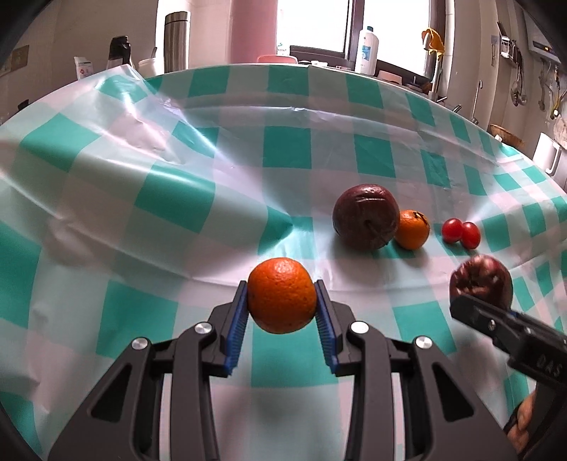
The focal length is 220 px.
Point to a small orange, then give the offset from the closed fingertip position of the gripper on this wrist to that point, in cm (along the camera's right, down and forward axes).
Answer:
(282, 295), offset (0.0, -0.6, -3.4)

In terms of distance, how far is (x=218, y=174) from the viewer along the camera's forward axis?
0.198m

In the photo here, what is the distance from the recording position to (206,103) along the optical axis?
24.4cm

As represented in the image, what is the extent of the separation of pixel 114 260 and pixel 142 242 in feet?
0.083

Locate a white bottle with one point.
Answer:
[367,50]

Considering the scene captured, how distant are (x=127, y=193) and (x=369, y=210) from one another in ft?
0.629

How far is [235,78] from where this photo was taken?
245 millimetres

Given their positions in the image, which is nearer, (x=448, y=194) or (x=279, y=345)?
(x=279, y=345)

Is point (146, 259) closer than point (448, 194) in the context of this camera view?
Yes

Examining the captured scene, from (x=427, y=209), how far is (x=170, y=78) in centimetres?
42.6

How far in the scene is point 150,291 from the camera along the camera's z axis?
13.4cm

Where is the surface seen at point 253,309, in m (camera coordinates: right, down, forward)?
(-0.014, 0.037, 0.101)

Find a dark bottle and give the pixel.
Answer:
(119, 53)

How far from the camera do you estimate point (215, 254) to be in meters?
0.171

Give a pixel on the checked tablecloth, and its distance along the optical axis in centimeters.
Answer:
[170,199], 14.2 centimeters

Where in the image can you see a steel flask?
(176, 41)

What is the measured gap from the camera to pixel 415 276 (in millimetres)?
186

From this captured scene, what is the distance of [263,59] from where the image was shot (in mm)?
292

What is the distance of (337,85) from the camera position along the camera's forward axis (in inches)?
10.03

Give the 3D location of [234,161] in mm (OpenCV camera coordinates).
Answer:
(-55, -83, 237)

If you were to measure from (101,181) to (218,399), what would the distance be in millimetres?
160

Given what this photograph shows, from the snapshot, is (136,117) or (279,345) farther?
(136,117)
